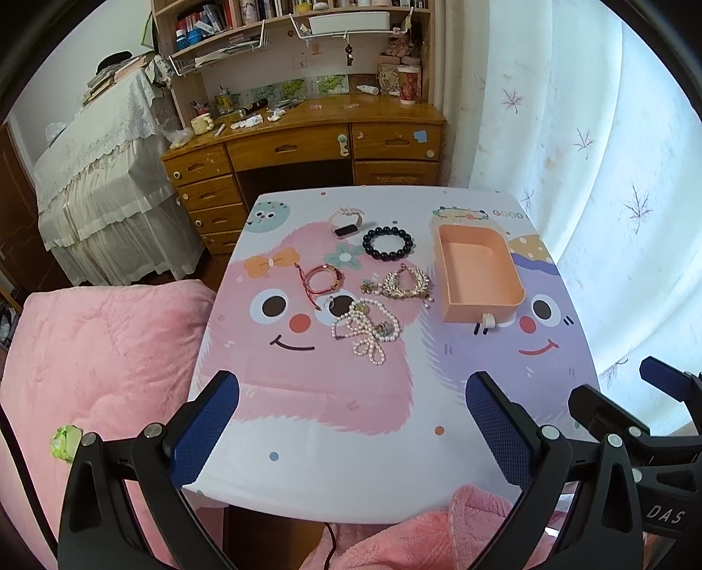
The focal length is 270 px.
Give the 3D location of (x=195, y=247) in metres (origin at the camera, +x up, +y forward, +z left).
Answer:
(0.284, 1.334, 0.864)

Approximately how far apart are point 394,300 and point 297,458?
0.900ft

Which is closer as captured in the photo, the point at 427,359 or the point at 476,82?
the point at 427,359

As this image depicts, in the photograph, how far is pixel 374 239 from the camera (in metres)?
0.504

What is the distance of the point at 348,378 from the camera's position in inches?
13.95

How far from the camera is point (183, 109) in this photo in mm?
889

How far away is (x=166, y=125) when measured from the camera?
87.9 centimetres

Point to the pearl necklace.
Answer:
(367, 329)

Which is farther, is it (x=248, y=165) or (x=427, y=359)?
(x=248, y=165)

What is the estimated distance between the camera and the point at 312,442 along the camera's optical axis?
307mm

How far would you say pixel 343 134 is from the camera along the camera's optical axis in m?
0.843

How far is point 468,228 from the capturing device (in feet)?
1.477

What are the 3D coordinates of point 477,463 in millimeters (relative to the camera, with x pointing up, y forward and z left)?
(-210, 268, -162)

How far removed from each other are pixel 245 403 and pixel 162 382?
339 mm

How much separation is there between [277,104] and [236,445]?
4.394 ft

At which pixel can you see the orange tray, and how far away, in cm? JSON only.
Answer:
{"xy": [485, 309], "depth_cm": 35.5}

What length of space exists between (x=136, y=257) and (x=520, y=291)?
5.767 feet

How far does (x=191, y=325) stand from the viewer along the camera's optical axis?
0.603 m

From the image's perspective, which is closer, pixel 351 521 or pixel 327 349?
pixel 351 521
